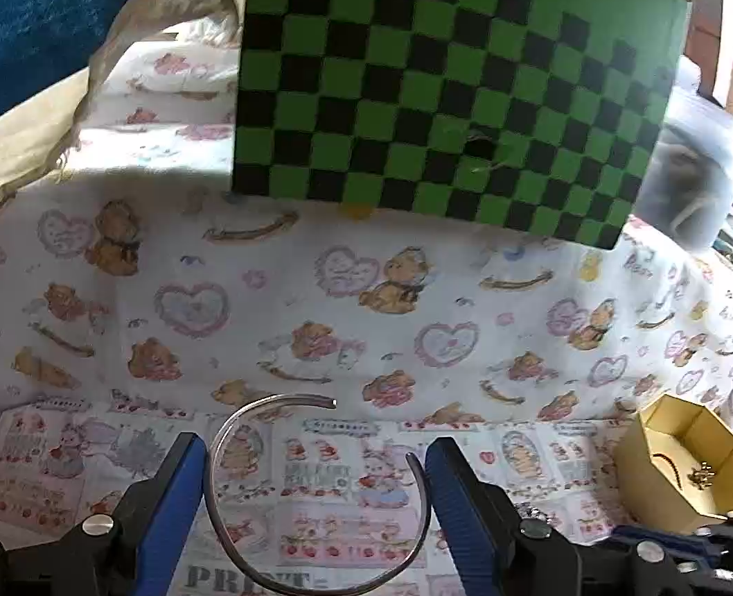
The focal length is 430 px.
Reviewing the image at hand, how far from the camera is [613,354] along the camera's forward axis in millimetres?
252

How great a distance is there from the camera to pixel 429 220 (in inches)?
7.18

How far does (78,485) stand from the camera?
0.538 ft

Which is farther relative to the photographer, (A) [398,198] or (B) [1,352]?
(B) [1,352]

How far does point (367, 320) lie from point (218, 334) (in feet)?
0.24

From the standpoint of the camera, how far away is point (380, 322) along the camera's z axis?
0.21 meters

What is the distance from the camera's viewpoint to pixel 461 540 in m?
0.09

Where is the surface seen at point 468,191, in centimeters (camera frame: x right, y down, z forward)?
(3.9, -4.0, 15.5)

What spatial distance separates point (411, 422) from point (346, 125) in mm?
182

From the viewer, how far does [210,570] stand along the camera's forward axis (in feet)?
0.48

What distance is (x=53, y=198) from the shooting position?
5.72 inches

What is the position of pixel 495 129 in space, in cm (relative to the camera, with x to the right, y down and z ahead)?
(4.7, -6.1, 14.1)

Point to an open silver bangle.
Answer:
[315, 497]

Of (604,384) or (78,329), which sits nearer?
(78,329)

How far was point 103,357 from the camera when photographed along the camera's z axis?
0.20m

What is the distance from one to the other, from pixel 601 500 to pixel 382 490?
150 millimetres

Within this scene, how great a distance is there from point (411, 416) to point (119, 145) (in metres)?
0.22

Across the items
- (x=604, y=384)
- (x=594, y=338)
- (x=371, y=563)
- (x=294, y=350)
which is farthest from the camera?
(x=604, y=384)
